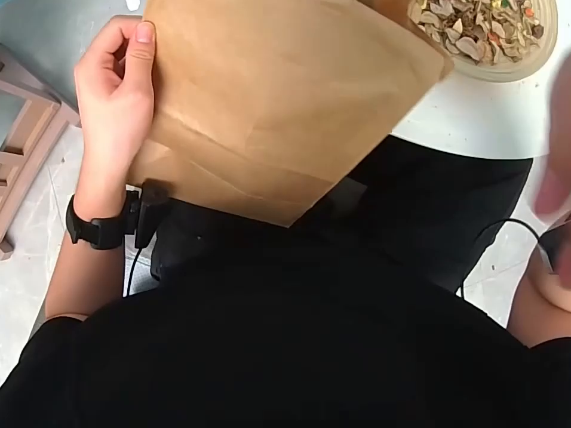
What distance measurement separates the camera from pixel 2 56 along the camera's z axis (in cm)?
89.6

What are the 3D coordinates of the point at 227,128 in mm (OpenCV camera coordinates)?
(-46, -69, 287)

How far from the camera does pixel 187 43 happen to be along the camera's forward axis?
24.5cm

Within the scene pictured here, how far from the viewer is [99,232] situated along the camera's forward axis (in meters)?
0.30

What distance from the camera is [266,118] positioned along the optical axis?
0.27 meters

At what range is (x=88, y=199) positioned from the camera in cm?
27.9

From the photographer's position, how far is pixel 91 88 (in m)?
0.23

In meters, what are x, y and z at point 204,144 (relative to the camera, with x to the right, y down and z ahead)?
(-0.070, -0.060, 0.309)

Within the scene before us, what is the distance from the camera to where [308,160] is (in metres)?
0.31

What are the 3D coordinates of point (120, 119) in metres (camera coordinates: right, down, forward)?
(-0.120, -0.070, 0.243)

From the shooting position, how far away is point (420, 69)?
216mm

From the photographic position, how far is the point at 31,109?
797 millimetres
